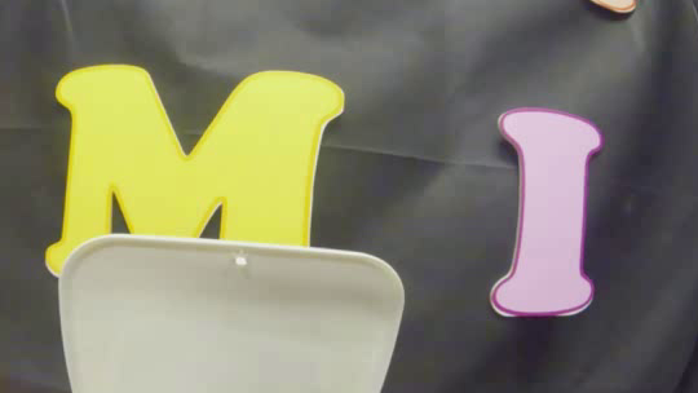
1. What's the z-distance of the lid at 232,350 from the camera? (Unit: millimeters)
198 millimeters.
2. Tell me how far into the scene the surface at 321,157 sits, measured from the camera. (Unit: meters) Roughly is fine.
0.47 meters or so.
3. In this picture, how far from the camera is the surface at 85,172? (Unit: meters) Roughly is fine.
I'd estimate 0.41 meters.
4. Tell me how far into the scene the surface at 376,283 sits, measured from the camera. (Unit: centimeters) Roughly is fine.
Maybe 21 centimeters.
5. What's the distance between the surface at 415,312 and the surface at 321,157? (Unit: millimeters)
Somewhere around 231 millimeters.
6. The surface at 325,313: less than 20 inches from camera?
Yep
